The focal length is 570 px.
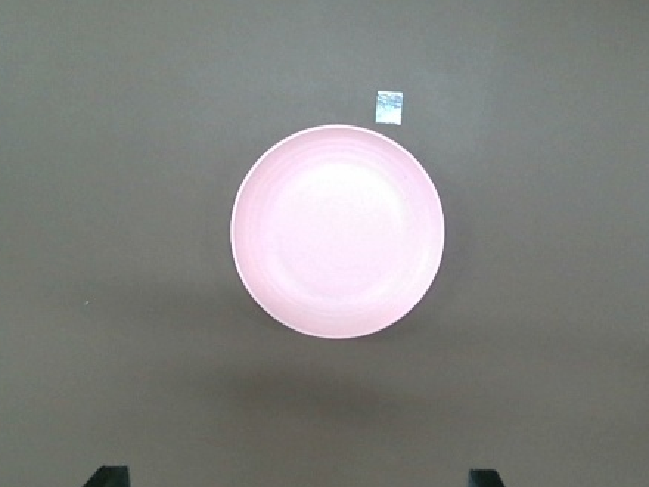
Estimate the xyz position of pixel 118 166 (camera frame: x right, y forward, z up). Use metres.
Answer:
(-0.197, 0.553, 0.074)

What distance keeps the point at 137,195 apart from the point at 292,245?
0.515 ft

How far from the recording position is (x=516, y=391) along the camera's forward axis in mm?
562

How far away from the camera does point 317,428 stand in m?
0.570

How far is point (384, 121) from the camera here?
0.543 metres

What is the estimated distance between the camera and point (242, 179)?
1.809 ft

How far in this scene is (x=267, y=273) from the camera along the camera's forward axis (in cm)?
54.3

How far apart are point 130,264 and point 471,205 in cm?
33.5

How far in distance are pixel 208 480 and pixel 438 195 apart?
36.9 centimetres

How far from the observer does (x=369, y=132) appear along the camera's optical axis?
0.525 metres

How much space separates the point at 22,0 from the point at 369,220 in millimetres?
382

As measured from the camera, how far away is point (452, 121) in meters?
0.542

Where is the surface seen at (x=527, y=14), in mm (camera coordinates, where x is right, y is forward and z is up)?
(188, 531, 213)

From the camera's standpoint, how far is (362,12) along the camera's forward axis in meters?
0.535
